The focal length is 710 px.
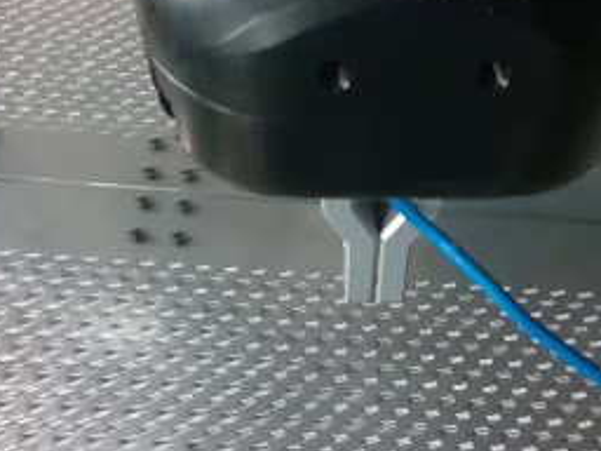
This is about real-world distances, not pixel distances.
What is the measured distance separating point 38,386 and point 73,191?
0.520 ft

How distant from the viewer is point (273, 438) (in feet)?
1.46

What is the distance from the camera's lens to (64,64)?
2.071 ft

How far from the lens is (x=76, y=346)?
476 mm

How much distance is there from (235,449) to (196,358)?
6.8 centimetres

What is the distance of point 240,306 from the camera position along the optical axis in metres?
0.50

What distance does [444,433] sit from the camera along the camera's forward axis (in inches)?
17.88

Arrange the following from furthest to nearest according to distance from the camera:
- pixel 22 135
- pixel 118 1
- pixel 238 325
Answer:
pixel 118 1
pixel 22 135
pixel 238 325

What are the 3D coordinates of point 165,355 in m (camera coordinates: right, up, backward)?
(-0.090, -0.087, -0.474)

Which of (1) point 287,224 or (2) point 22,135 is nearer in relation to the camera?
(1) point 287,224

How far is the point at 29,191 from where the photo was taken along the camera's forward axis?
0.55 meters

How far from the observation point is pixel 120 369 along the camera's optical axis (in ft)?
1.53

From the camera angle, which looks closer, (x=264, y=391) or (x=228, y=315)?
(x=264, y=391)

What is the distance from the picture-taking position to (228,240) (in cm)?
53.1

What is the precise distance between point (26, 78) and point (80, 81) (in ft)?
0.15

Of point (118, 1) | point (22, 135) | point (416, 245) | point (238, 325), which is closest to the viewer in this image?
point (238, 325)

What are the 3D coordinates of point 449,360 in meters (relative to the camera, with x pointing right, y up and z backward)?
(0.102, -0.092, -0.483)

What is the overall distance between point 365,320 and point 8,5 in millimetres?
448

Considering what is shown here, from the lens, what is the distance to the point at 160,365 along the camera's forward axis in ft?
1.54

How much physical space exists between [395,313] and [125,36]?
1.178 feet

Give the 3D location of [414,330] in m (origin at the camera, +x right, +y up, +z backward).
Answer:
(0.080, -0.073, -0.494)

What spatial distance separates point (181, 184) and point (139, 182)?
0.03 meters
